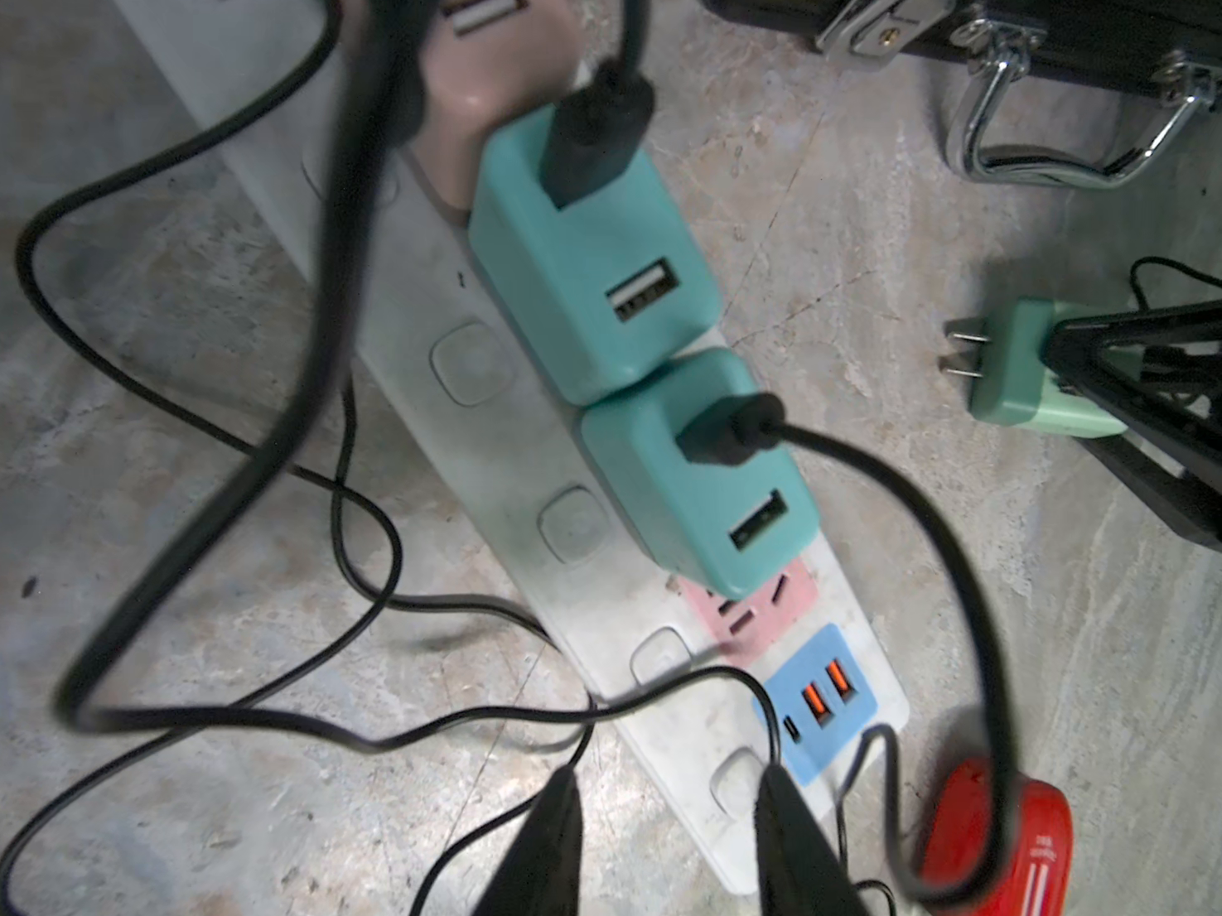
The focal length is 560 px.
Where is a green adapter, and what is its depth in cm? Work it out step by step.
Location: (725, 523)
Edge pixels: (649, 377), (763, 583)
Span in the image = sqrt((763 - 649)**2 + (583 - 377)**2) = 235 px
Real span ~ 4.1 cm
Distance = focal length * real span / span in the image = 560 * 4.1 / 235 = 9.8 cm
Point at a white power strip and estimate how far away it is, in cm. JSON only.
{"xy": [223, 26], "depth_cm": 10.5}
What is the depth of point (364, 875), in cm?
14.9
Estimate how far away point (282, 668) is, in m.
0.140
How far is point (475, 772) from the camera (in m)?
0.159
